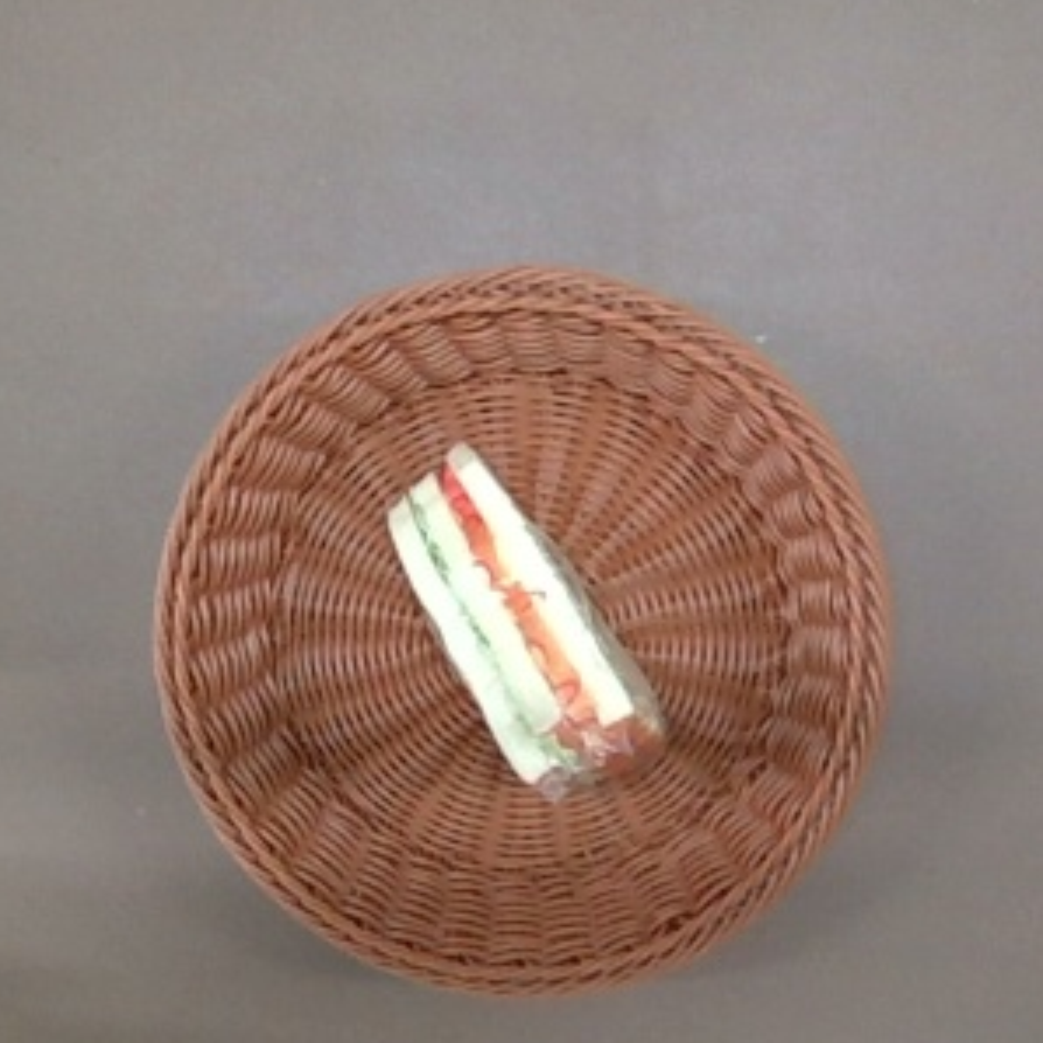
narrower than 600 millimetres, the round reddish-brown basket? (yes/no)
Yes.
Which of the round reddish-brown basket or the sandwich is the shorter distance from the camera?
The sandwich.
